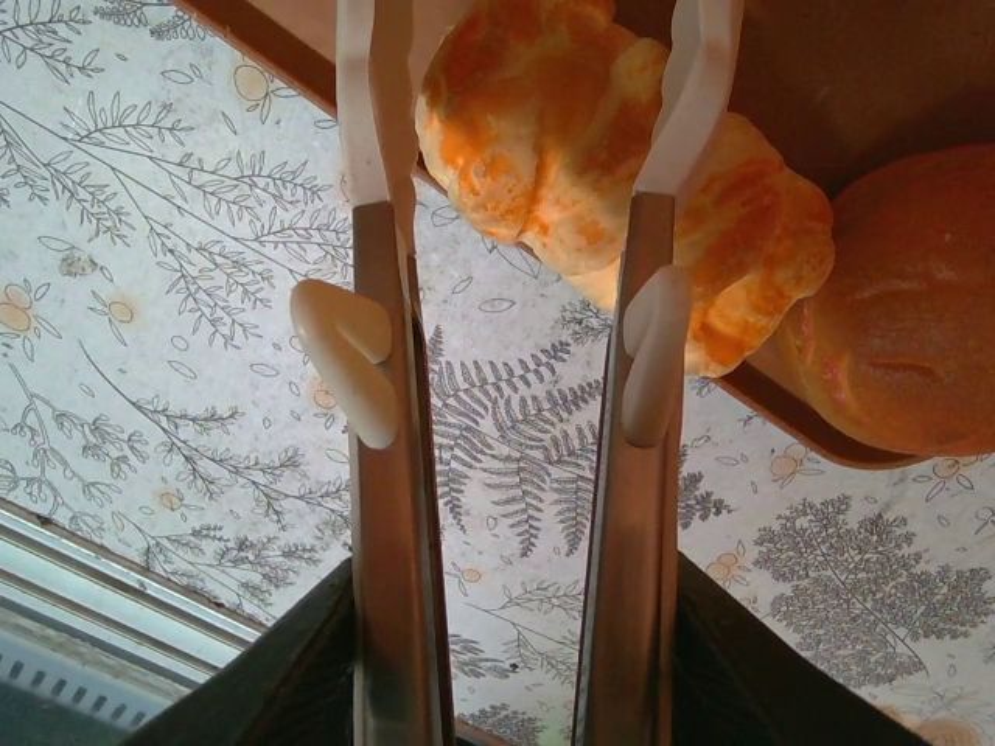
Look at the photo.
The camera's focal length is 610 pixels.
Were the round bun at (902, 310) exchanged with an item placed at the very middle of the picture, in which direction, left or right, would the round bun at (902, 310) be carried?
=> Left
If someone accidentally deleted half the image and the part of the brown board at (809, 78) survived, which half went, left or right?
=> Left
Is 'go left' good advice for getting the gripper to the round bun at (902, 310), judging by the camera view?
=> No
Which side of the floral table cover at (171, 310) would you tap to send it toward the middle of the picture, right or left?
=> Left
